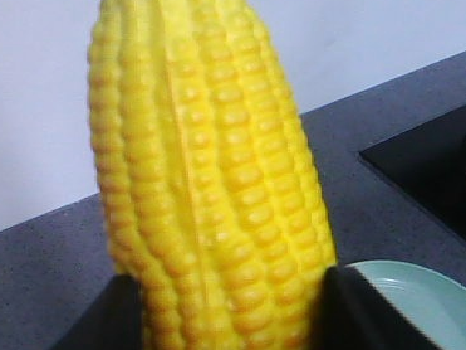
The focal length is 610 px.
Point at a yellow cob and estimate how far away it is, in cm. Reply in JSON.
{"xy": [214, 207], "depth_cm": 10.6}
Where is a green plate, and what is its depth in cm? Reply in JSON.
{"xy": [442, 309], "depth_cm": 57.4}
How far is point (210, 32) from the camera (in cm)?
10.8
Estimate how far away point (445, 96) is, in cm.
84.3
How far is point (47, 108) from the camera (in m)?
0.58
